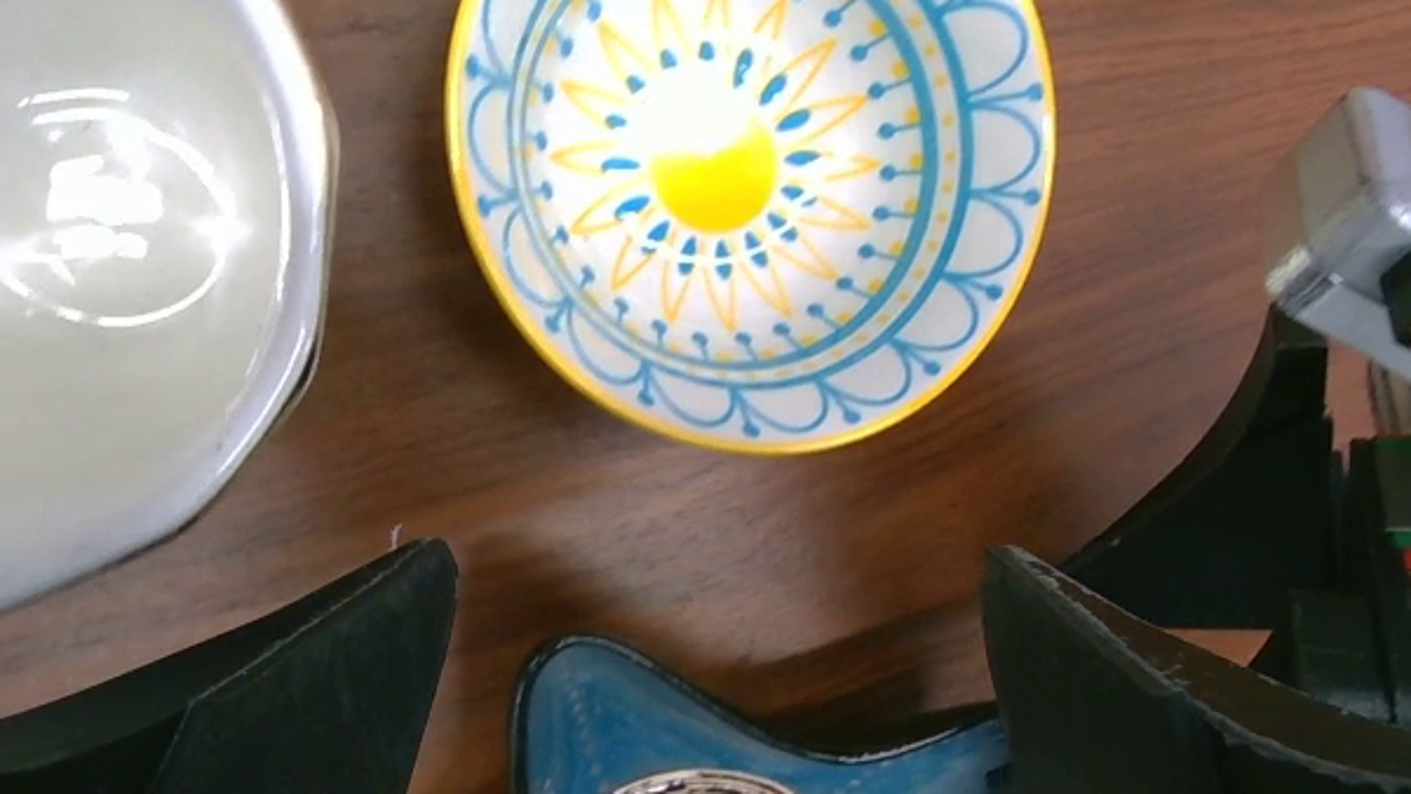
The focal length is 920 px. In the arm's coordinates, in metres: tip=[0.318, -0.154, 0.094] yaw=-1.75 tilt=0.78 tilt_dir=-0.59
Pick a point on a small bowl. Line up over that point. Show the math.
Small bowl: pixel (754, 85)
Where the gripper would land: (604, 467)
Gap right in the image ≈ 0.033 m
Gap up in the image ≈ 0.090 m
Image right, in the arm's axes = (cos(yaw), sin(yaw)) = (cos(-1.75), sin(-1.75)) = (-0.178, -0.984)
Image up, in the arm's axes = (-sin(yaw), cos(yaw)) = (0.984, -0.178)
Move = gap right * image right + gap up * image up = 0.033 * (-0.178, -0.984) + 0.090 * (0.984, -0.178) = (0.083, -0.048) m
Target = tip + move = (0.318, -0.154) + (0.083, -0.048) = (0.401, -0.202) m
Distance to move = sqrt(0.083^2 + (-0.048)^2) = 0.096 m
Lined up already (within 0.02 m)? 0.096 >= 0.02, so no
